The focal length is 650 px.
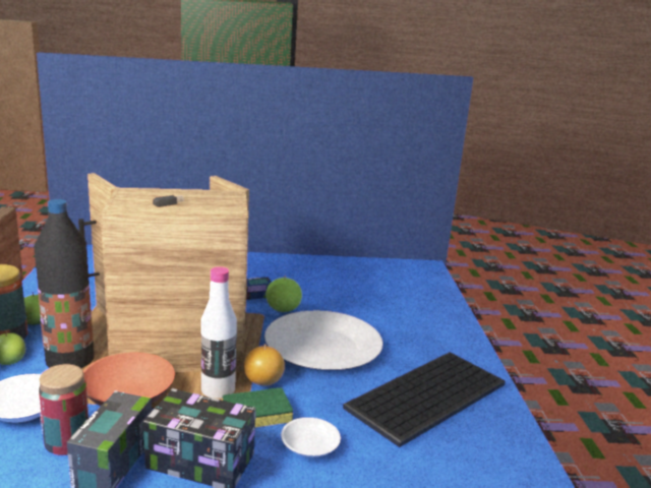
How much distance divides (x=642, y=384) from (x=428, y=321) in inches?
57.33

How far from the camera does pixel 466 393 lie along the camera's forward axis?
116.8 cm

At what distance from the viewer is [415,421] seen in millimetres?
1079

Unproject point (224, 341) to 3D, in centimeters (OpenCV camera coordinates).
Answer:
(-17.1, 16.4, 108.5)

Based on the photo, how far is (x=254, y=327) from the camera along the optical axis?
1.37 metres

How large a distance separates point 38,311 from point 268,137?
27.79 inches

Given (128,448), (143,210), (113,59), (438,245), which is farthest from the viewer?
(438,245)

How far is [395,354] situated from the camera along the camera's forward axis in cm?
131.3

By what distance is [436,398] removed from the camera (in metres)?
1.15

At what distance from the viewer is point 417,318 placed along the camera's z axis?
1.47 m

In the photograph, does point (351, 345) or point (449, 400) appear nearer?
point (449, 400)

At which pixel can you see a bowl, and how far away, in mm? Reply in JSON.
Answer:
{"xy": [13, 399], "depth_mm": 1066}

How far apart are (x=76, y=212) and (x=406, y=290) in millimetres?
893

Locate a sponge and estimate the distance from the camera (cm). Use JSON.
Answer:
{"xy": [267, 406], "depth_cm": 107.0}

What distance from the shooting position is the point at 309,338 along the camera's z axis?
1.34 metres

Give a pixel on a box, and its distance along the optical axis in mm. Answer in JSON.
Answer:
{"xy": [199, 438], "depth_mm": 898}

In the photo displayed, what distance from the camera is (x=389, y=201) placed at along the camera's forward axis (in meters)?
1.74

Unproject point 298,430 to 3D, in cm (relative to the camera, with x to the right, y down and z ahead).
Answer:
(-4.4, 30.3, 104.7)

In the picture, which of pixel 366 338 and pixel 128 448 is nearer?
pixel 128 448

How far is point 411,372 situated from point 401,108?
2.397 ft
